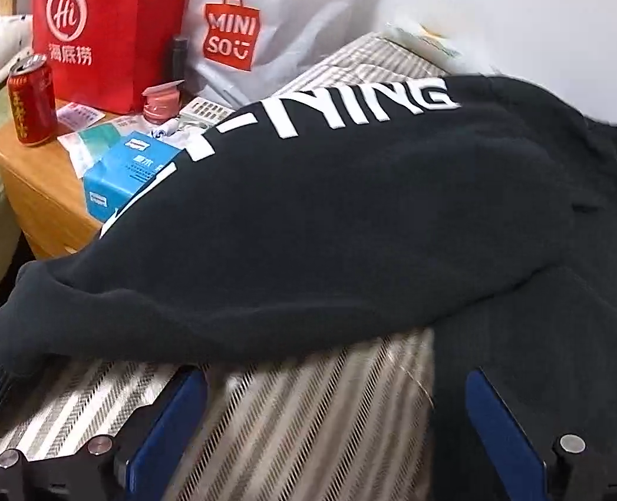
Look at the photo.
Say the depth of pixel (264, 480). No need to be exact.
Around 11cm.
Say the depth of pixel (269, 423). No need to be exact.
Around 12cm.
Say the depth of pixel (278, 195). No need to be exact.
Around 17cm.
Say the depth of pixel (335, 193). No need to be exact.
Around 18cm.
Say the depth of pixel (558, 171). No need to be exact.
Around 25cm.
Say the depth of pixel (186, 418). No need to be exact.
Around 9cm.
